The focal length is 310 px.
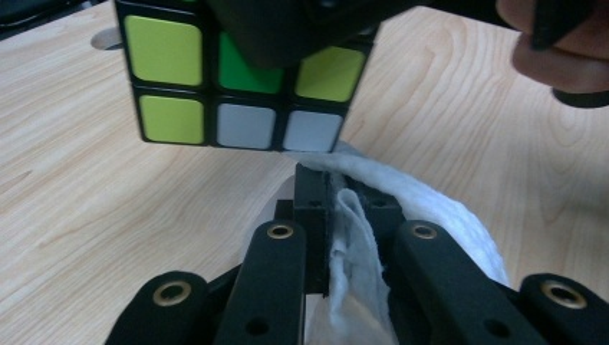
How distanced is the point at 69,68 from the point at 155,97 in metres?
0.25

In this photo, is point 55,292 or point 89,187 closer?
point 55,292

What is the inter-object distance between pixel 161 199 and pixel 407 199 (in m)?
0.15

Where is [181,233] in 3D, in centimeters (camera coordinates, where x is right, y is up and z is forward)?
(-6.8, -3.3, 17.1)

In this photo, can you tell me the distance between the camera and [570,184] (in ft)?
0.65

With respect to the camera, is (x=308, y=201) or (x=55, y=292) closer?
(x=308, y=201)

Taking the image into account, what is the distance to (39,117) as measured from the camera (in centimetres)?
23.2

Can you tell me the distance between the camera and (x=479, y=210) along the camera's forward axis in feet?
0.60

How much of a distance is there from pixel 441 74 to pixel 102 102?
0.929 feet

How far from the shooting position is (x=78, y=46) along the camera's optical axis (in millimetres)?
297

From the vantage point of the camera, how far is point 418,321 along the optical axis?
0.06 meters

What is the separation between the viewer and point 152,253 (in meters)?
0.16

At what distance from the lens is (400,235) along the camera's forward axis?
0.07 meters

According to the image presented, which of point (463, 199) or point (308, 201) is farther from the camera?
point (463, 199)

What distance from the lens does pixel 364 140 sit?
0.22 meters

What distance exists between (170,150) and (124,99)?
0.08 meters

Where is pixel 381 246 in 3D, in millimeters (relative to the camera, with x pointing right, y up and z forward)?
(19, -18, 77)
